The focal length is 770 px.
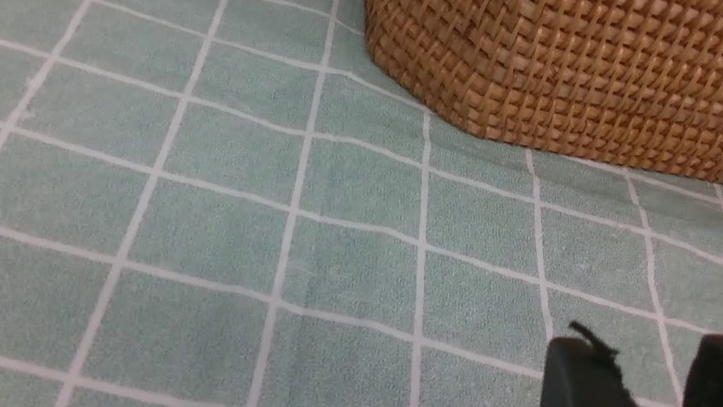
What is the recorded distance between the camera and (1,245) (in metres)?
0.220

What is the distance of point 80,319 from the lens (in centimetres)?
21.3

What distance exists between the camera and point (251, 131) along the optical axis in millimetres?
286

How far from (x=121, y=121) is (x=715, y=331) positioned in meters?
0.233

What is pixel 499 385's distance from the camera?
0.802ft

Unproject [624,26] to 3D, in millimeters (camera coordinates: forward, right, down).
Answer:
(288, 98, -66)

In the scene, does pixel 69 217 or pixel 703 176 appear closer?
pixel 69 217

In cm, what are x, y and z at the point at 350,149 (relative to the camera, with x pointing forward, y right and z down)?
(29.7, -0.4, -2.1)

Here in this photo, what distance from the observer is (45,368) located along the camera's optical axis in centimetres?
20.1

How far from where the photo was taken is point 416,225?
281 millimetres

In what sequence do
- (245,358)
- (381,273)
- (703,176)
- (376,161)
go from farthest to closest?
(703,176)
(376,161)
(381,273)
(245,358)

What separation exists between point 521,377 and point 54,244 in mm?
151

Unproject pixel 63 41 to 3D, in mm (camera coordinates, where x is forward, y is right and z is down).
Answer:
(286, -112, -61)

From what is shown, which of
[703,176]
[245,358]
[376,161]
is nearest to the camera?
[245,358]

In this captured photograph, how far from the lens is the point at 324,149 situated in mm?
293

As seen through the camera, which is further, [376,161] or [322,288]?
[376,161]

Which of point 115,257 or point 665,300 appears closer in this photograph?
point 115,257

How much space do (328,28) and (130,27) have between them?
89 millimetres

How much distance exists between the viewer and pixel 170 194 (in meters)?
0.253

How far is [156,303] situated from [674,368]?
18.0 cm

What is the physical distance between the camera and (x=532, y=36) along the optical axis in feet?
0.951

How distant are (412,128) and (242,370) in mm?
139

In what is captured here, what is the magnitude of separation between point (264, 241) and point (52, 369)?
78 mm
